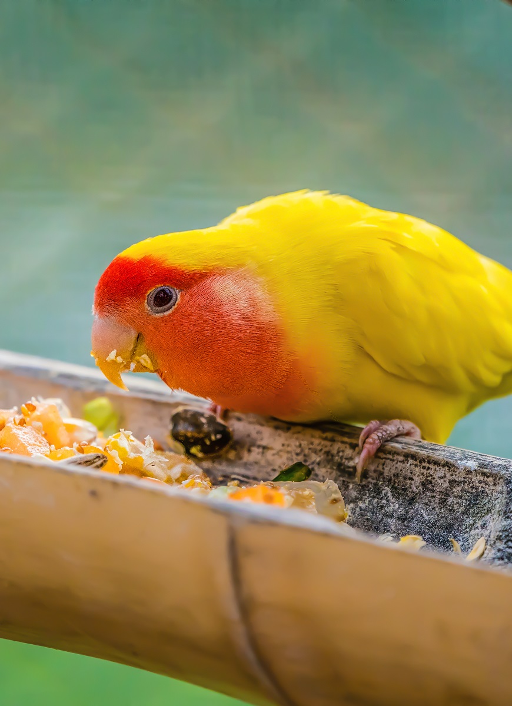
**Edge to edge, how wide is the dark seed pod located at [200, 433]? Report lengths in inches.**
0.4 inches

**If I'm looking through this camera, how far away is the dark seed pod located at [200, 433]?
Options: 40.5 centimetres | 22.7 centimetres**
22.7 centimetres

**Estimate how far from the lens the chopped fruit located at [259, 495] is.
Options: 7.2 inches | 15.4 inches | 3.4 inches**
7.2 inches

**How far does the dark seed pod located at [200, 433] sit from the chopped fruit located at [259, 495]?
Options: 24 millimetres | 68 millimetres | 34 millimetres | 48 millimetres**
48 millimetres

